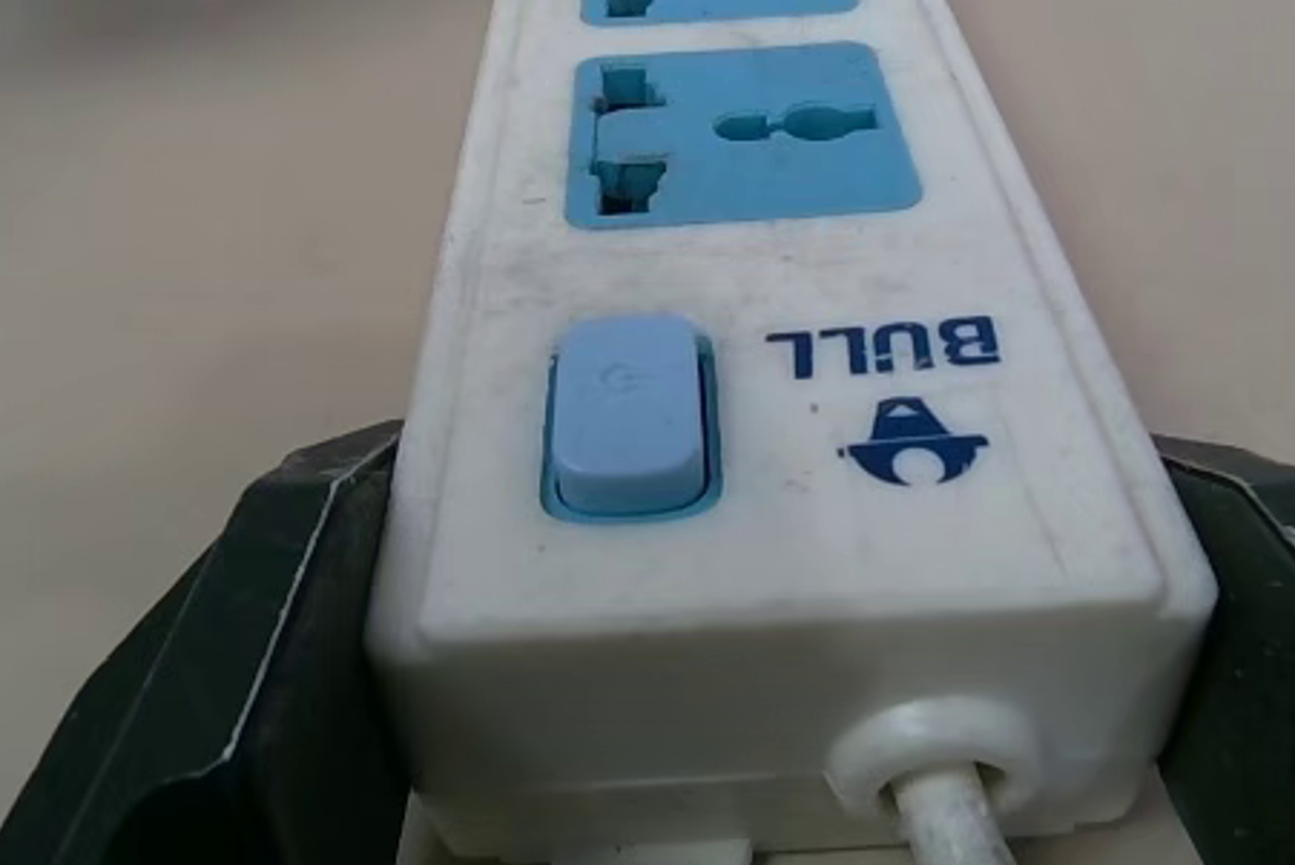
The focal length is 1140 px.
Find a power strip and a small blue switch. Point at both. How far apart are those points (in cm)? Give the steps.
Power strip: pixel (788, 515), depth ≈ 7.6 cm
Small blue switch: pixel (630, 443), depth ≈ 7.7 cm
Gap in the image plane ≈ 1.2 cm
Depth gap = 7.7 - 7.6 = 0.1 cm
Total distance = sqrt(gap in the image plane^2 + depth gap^2) = sqrt(1.2^2 + 0.1^2) = 1.2 cm
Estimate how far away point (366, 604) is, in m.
0.074
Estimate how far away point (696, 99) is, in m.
0.119
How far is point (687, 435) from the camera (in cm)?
7.8
